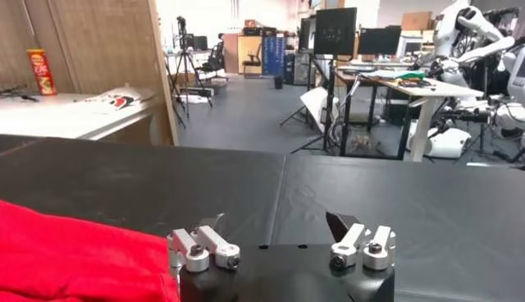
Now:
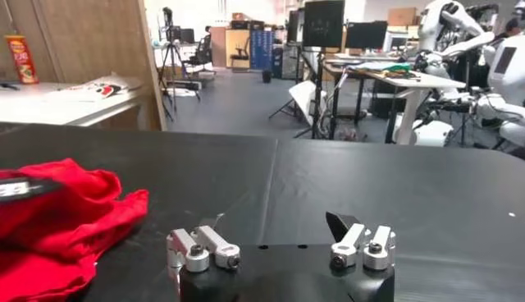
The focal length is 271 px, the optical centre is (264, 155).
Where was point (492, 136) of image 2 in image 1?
[513, 145]
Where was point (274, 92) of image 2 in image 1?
[285, 98]
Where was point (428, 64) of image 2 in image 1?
[444, 70]
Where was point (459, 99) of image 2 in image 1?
[477, 109]
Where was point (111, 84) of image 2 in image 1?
[124, 95]
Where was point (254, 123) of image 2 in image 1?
[266, 130]
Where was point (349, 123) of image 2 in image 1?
[361, 130]
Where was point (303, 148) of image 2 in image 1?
[311, 165]
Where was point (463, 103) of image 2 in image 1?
[481, 113]
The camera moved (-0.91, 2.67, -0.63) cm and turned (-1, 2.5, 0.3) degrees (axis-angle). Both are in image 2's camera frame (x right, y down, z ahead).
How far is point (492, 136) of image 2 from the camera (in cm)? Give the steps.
In image 1: (513, 145)
Lens distortion: small
Corrected for the turn = (513, 145) rotated by (1, -2.5, -0.3) degrees = (492, 139)
Disparity in y = 139 - 136 = 3 px, too small to triangulate
Estimated depth ~ 289.8 cm
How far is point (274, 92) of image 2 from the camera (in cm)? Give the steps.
In image 1: (285, 98)
Lens distortion: small
Corrected for the turn = (285, 98) rotated by (1, -2.5, -0.3) degrees = (273, 93)
Disparity in x = 273 - 274 = -1 px, too small to triangulate
Estimated depth ~ 492.2 cm
